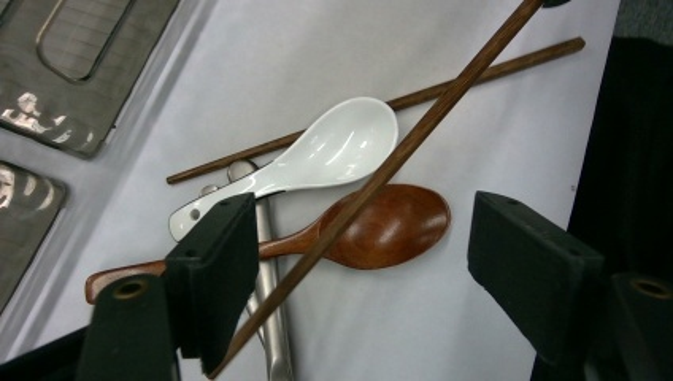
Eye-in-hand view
What's the distance to pixel column 394, row 78 from the camera position?

20.4 cm

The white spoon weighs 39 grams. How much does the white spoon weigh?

The white spoon weighs 39 grams.

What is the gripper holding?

Nothing that can be seen.

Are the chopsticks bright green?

No, they're brown.

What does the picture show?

A robot gripper is above a pale surface with spoons, wooden chopsticks and metal utensils piled together.

Can you measure the brown wooden spoon @ column 389, row 227 to the white ceramic spoon @ column 334, row 151?

5.0 cm

